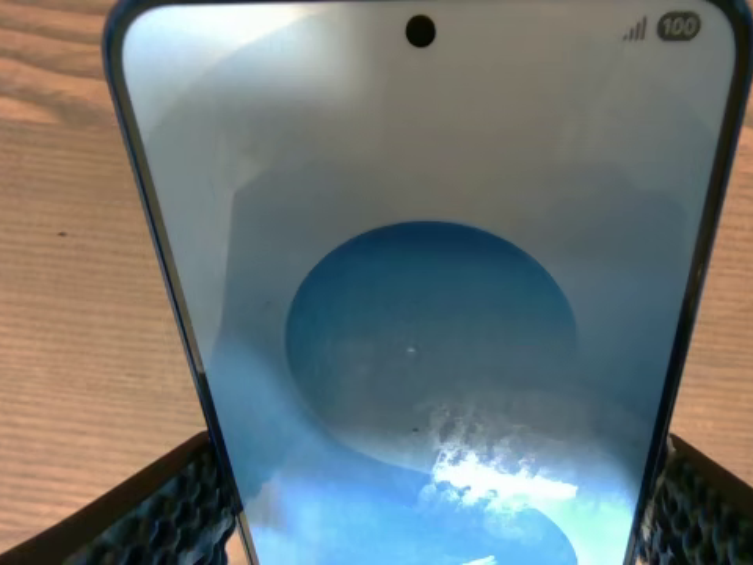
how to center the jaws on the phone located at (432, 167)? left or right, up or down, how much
left by 0.0 cm, then up by 5.7 cm
